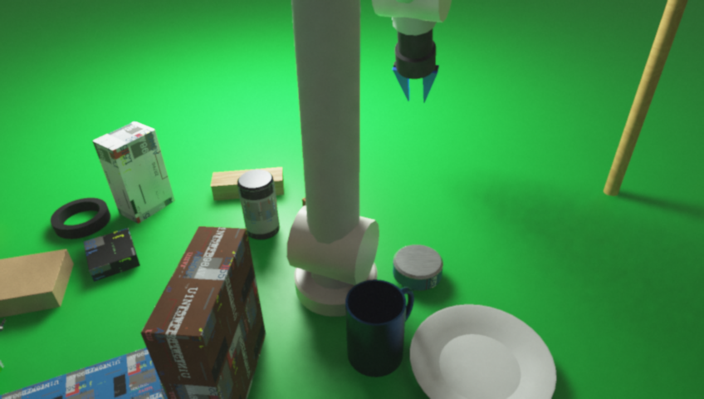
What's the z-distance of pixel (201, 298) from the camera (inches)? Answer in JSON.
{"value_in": 21.7}
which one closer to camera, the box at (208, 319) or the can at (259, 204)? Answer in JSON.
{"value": "box"}
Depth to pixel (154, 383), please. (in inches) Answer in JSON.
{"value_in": 25.1}
